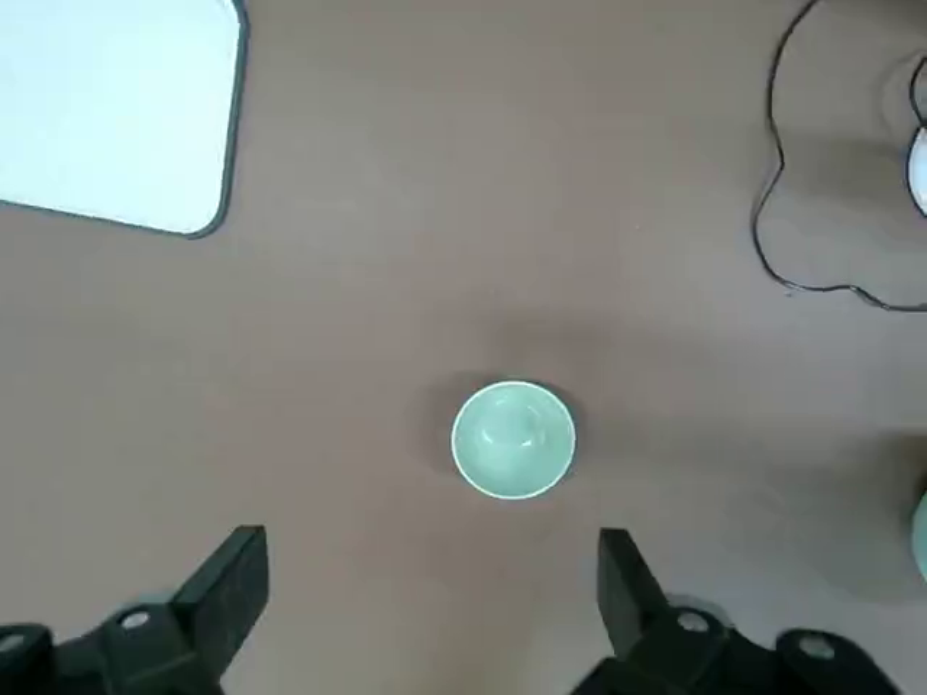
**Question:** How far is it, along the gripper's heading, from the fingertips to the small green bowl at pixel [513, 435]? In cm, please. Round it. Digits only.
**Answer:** 42

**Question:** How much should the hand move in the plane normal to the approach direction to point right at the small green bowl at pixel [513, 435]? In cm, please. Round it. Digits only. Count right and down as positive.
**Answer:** [5, 9]

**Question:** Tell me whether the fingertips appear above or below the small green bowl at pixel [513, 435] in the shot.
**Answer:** below

